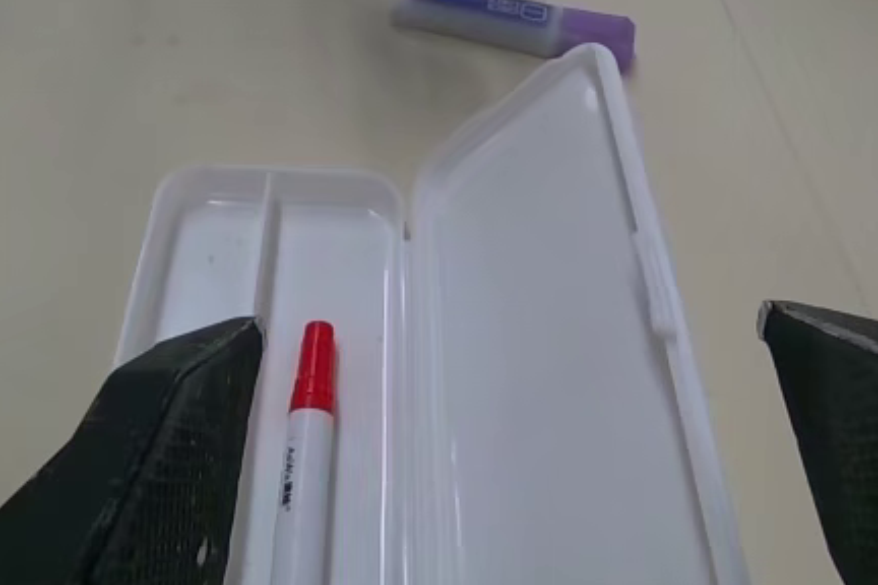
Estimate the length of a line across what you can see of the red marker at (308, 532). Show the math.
True span ≈ 1.5 cm
Endpoints: (277, 530), (330, 534)
Apparent span = √((330 − 277)² + (534 − 530)²) = 53 px
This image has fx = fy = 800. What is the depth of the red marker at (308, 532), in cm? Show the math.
Depth = focal length × true span / apparent span = 800 × 1.5 / 53 = 22.6 cm
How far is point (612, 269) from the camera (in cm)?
19.8
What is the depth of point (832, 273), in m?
0.317
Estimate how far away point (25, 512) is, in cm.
6.1
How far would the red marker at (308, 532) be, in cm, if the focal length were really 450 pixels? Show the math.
Depth = focal length × true span / apparent span = 450 × 1.5 / 53 = 12.7 cm
